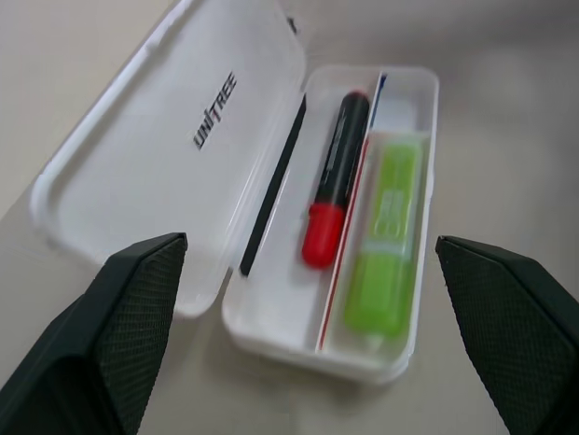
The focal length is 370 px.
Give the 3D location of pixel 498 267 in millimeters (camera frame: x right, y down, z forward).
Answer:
(43, 10, 75)

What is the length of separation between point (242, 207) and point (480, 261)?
0.143 meters

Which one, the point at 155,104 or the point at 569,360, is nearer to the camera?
the point at 569,360

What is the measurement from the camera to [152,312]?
7.7cm

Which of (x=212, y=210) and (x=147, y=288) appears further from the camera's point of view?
(x=212, y=210)

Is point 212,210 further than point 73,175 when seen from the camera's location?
Yes

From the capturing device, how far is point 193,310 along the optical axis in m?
0.162

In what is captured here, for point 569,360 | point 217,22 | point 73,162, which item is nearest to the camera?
point 569,360

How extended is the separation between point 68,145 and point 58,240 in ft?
0.109

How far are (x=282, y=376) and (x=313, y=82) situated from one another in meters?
0.201

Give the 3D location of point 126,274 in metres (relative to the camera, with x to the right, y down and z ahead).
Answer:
(-0.031, 0.011, 0.070)

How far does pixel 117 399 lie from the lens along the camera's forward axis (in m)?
0.062

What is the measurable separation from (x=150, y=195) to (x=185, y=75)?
6.5cm

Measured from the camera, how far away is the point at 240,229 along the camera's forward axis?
7.83 inches

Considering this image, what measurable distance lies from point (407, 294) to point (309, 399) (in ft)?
0.207

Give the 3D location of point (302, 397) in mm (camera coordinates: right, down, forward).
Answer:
(5, 75, 152)

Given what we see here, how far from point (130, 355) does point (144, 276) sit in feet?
0.050

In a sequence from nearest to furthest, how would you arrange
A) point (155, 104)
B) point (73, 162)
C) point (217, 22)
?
1. point (73, 162)
2. point (155, 104)
3. point (217, 22)

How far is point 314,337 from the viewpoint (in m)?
0.168

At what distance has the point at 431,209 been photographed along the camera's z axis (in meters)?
0.204

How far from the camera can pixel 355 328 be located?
0.165 metres

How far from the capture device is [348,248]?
192 mm

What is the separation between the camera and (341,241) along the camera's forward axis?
188 millimetres
